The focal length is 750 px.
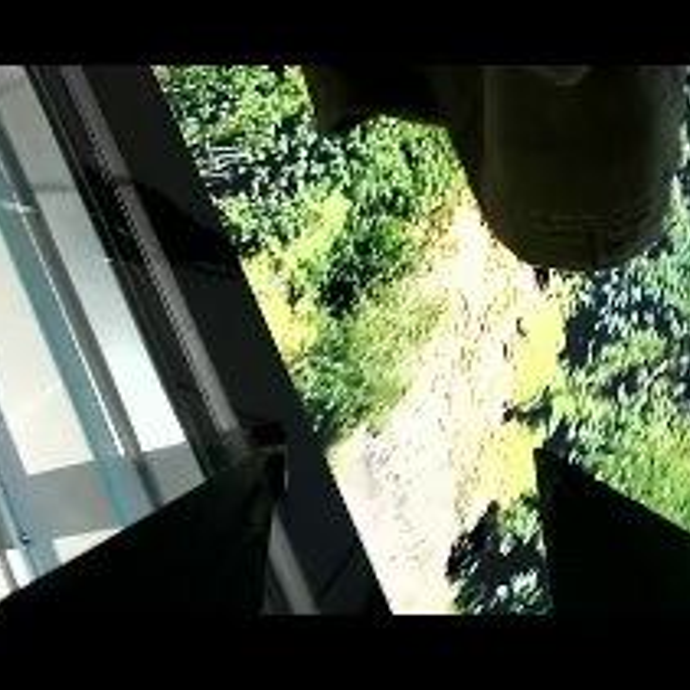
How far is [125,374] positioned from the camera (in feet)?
1.342

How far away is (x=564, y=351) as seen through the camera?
1.329 ft

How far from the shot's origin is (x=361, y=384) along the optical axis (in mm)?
404

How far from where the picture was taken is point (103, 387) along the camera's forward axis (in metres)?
0.408

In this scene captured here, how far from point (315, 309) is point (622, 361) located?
165 millimetres

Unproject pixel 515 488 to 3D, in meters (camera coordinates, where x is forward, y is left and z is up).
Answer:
(0.398, -0.090, -0.076)

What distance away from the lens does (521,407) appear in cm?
40.2

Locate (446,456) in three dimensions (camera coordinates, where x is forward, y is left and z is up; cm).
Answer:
(40.0, -5.4, -5.9)

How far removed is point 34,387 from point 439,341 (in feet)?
0.737

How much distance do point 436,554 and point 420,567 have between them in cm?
1.1

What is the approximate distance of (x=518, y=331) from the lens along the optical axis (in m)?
0.405

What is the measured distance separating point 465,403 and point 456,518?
0.200 ft

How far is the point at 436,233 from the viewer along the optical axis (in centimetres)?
41.0

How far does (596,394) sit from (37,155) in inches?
13.16

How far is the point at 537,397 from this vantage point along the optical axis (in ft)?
1.321

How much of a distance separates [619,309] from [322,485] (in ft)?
0.600

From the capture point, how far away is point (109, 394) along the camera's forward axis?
0.408 metres

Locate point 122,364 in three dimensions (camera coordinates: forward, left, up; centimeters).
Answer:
(41.0, 12.3, -1.1)
